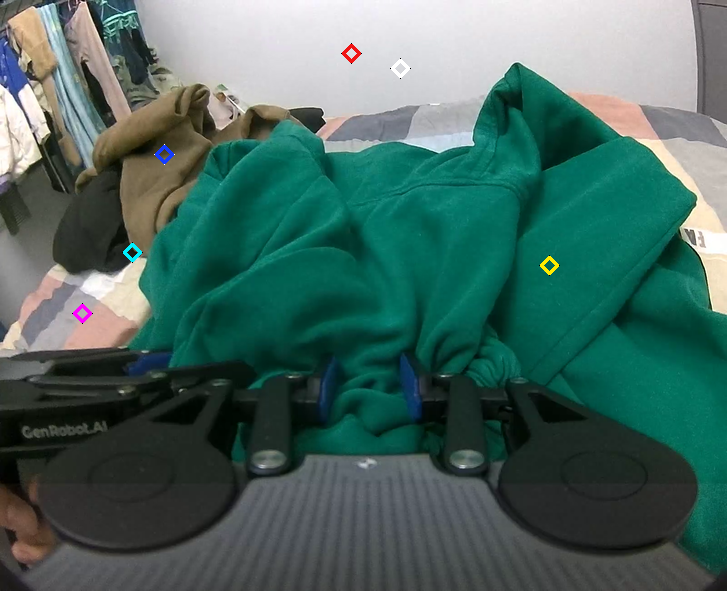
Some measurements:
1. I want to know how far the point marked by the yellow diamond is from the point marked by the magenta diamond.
~58.7 centimeters
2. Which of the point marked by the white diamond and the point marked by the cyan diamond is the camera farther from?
the point marked by the white diamond
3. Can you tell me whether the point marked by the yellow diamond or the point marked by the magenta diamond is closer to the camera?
the point marked by the yellow diamond
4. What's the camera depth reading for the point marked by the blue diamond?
~47.4 centimeters
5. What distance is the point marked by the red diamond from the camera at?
~126.2 centimeters
